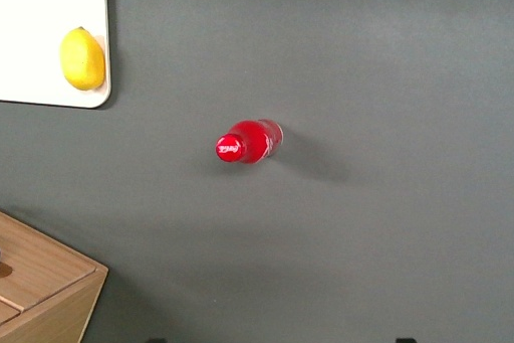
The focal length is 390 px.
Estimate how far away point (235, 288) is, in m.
0.64
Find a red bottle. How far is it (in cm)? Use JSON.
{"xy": [251, 141], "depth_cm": 42.4}
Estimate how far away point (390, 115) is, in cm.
55.1
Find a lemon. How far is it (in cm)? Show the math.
Pixel: (81, 53)
Edge pixels: (82, 27), (82, 90)
Size in the image = 90 - 27 = 63 px
Physical size ~ 8.4 cm
Depth = focal length * physical size / size in the image = 390 * 8.4 / 63 = 52.0 cm
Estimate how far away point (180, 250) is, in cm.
63.6
